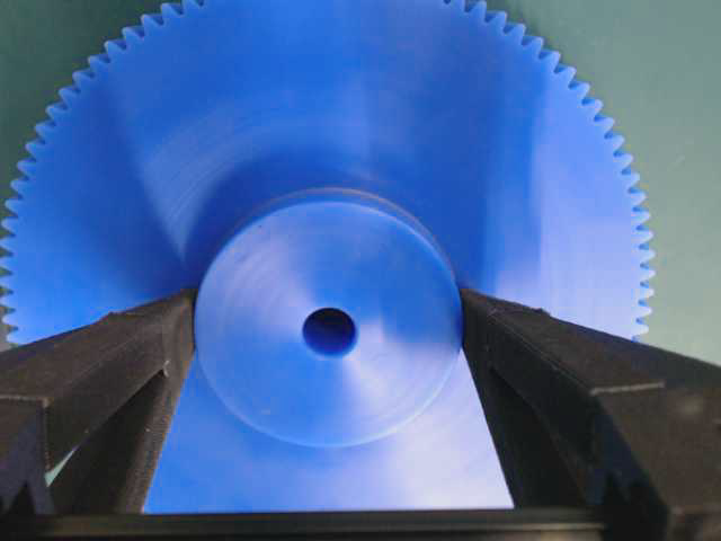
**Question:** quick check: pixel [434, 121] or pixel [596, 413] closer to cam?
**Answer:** pixel [596, 413]

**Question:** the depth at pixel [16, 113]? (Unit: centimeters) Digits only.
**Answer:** 17.6

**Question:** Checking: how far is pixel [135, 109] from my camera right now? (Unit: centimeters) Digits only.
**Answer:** 16.6

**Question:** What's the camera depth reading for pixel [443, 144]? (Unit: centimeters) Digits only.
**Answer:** 17.0

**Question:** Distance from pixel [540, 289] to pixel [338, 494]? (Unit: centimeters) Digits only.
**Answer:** 7.8

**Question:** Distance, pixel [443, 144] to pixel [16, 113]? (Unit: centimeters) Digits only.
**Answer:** 10.5

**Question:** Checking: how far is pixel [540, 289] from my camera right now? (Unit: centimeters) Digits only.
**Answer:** 18.2

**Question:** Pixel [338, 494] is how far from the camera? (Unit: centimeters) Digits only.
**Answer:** 19.7

